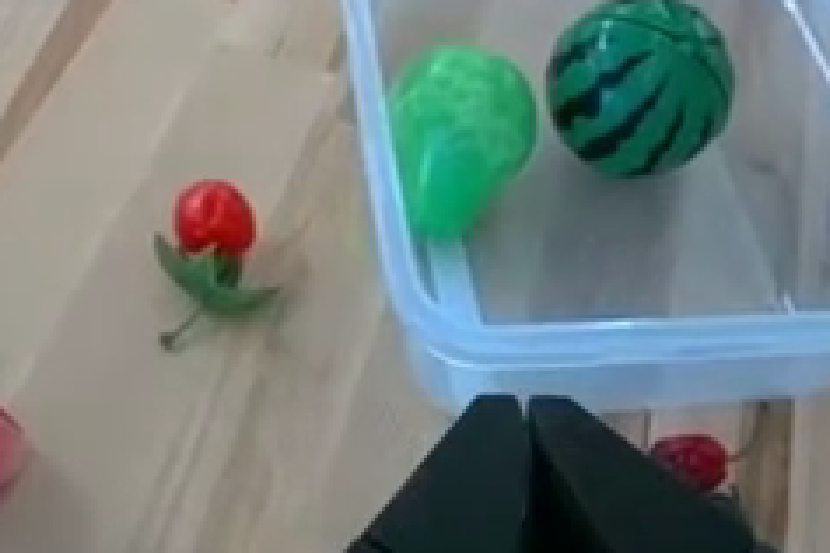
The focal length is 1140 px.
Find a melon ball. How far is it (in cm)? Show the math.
Location: (642, 82)
Edges: (548, 85), (733, 85)
Size in pixels = 733 - 548 = 185 px
Physical size ≈ 6.0 cm
Distance from the camera = focal length · physical size / size in pixels = 1140 · 6.0 / 185 = 37.0 cm
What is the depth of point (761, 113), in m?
0.43
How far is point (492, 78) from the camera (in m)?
0.35
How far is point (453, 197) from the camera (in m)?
0.35
